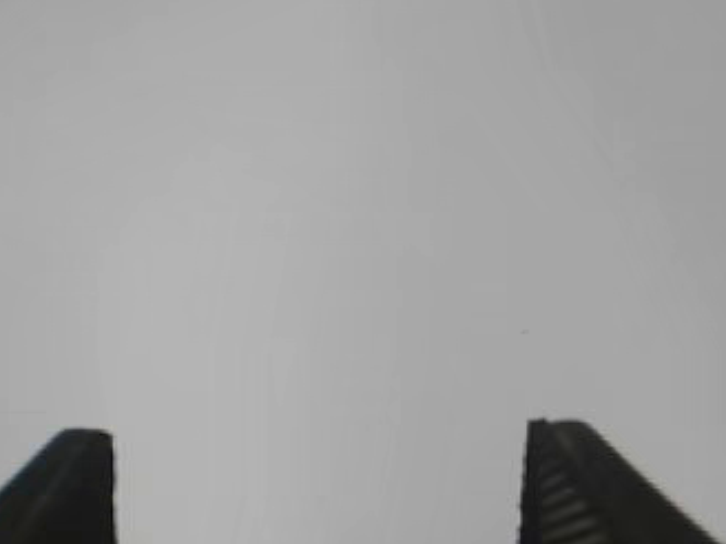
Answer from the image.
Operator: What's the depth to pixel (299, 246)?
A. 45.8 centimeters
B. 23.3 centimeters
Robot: A.
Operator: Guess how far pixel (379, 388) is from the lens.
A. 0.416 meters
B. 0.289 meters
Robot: A.
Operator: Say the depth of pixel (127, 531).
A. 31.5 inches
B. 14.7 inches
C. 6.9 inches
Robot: B.
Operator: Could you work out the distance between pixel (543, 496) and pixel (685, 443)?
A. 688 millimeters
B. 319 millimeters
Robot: B.
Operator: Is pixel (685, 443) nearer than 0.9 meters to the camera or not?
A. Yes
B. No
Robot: A.
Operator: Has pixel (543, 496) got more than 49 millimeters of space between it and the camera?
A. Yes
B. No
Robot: A.
